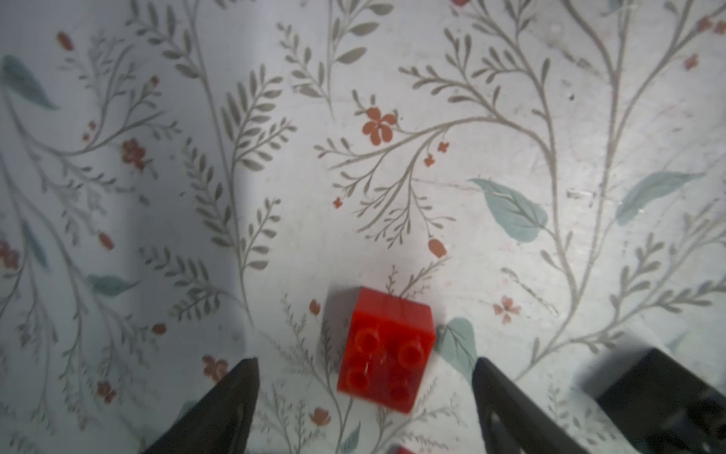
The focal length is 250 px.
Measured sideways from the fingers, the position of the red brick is 0.9 centimetres right.
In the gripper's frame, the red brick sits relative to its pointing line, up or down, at 0.6 centimetres up.
